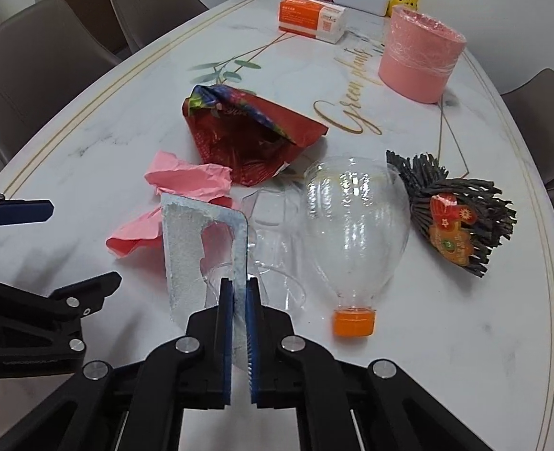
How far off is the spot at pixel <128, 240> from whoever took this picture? 0.198 m.
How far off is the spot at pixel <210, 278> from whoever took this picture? 0.131 m.
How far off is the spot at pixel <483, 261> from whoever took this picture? 0.211 m.
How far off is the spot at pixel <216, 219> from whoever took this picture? 0.124 m.
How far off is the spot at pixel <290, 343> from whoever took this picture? 0.079 m.
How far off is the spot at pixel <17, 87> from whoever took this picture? 0.456 m.
